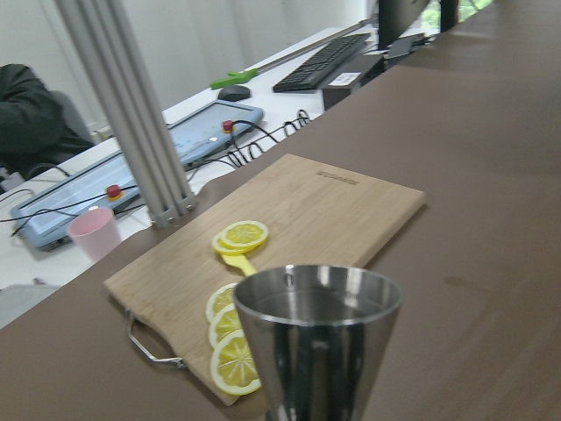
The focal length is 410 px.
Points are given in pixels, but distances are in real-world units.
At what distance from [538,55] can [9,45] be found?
2318 mm

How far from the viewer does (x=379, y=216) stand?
0.484 metres

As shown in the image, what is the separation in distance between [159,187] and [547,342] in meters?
0.466

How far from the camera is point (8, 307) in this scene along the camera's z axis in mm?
619

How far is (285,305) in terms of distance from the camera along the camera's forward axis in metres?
0.181

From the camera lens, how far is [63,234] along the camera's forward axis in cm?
78.2

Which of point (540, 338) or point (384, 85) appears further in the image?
point (384, 85)

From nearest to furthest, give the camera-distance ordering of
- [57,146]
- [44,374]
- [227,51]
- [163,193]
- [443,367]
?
1. [443,367]
2. [44,374]
3. [163,193]
4. [57,146]
5. [227,51]

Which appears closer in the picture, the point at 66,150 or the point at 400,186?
the point at 400,186

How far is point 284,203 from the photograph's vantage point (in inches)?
21.40

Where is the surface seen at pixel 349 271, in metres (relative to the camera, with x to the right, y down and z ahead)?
(0.031, 0.027, 0.185)

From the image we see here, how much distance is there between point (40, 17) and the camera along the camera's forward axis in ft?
6.849

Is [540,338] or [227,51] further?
[227,51]

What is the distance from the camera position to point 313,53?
4.912 ft

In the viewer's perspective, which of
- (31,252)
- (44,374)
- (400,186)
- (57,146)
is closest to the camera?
(44,374)

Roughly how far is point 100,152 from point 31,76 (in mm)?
301

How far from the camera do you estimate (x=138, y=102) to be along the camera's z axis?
0.502m

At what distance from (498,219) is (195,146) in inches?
27.34

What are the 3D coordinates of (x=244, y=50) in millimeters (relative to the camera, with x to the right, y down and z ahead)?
(-240, -1056, 2650)

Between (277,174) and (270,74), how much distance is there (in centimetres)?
89.5

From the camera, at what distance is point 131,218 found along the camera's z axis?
825 millimetres

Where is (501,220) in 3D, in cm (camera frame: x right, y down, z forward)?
(25.0, 0.9, 46.1)

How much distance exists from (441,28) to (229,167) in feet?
2.287
